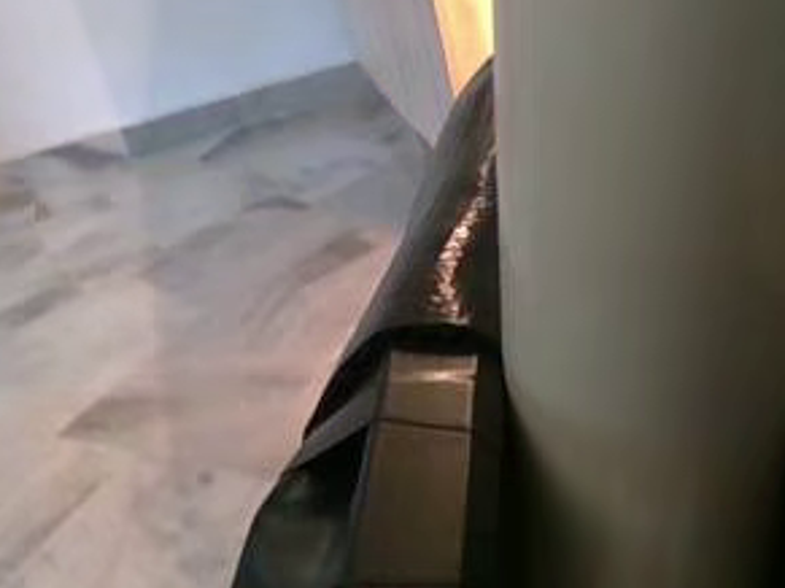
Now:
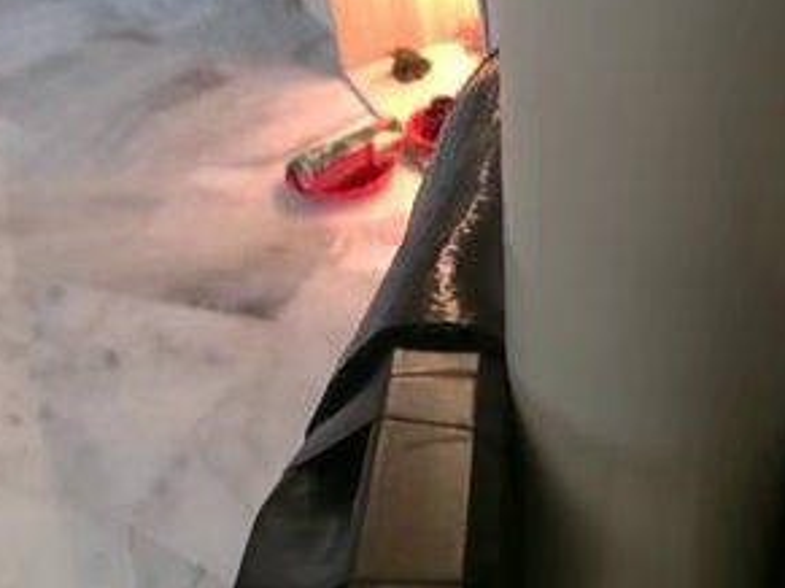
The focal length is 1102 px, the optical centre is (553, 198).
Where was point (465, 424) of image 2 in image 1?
on the gripper
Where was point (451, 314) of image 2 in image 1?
on the gripper
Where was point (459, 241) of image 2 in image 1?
on the gripper
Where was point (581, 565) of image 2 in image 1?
on the gripper
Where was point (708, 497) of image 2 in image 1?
on the gripper
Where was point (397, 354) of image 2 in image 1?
on the gripper
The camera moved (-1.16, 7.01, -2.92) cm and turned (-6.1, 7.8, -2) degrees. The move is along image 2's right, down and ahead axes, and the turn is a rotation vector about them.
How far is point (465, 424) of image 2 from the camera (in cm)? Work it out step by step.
In image 1: it moves with the camera, so can't triangulate
Depth ≈ 6.5 cm
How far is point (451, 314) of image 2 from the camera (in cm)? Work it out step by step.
In image 1: it moves with the camera, so can't triangulate
Depth ≈ 7.2 cm
